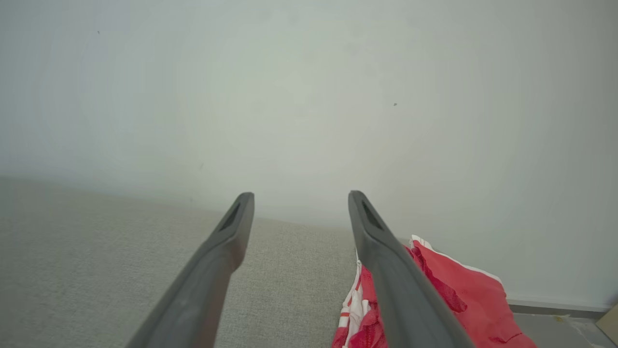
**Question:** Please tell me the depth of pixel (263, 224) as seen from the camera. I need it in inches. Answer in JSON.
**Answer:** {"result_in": 15.1}

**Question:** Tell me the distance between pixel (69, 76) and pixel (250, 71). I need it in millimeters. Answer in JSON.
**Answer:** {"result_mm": 368}

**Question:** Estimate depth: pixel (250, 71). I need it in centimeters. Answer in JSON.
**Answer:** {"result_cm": 43.5}

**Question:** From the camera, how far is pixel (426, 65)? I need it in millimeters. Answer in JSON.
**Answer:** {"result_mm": 421}

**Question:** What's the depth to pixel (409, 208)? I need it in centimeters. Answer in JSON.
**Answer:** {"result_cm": 55.1}

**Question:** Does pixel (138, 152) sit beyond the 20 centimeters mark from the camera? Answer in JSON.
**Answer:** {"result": true}

